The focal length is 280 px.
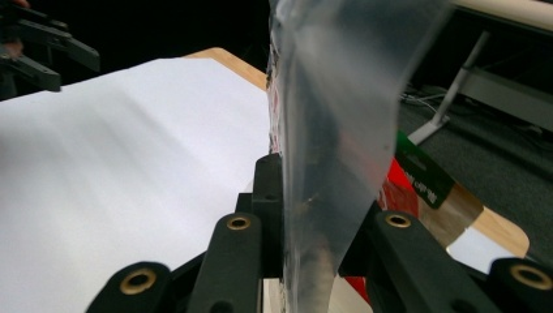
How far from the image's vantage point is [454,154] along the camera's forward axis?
152.9cm

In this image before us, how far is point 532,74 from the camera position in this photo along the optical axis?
58.11 inches

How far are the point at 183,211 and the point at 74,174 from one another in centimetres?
18.3

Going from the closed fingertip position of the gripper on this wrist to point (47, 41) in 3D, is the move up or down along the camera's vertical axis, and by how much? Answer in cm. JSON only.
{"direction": "up", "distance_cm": 14.6}

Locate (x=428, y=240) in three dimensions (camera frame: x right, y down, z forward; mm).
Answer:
(35, 19, 65)

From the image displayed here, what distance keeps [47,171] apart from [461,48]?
6.968ft

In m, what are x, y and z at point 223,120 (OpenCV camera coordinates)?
(-0.099, -0.068, 0.536)

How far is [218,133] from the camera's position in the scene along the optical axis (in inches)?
20.00

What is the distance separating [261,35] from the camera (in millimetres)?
1606

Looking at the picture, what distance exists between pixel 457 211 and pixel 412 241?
213 millimetres

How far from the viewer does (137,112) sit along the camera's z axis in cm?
53.4

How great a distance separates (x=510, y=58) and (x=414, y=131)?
0.606m

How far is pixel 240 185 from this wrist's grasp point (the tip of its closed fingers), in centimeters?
32.1

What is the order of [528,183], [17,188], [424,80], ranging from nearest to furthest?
[17,188], [528,183], [424,80]

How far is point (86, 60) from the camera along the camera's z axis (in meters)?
0.354

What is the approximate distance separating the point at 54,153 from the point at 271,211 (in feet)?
1.661

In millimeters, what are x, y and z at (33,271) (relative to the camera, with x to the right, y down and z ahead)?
(-273, 130, 317)

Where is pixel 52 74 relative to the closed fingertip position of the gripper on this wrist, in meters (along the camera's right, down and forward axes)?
(-0.241, -0.092, 0.180)

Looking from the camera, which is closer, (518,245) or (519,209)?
(518,245)

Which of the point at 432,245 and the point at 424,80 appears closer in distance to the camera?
the point at 432,245

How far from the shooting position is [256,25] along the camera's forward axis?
1.581 m

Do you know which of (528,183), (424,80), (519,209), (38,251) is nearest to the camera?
(38,251)

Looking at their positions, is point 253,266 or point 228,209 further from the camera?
point 228,209

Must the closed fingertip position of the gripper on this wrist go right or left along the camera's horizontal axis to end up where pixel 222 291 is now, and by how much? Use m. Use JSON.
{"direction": "left", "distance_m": 0.018}

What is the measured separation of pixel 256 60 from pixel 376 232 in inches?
68.44

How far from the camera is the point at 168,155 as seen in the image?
18.09 inches

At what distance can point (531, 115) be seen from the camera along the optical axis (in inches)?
53.24
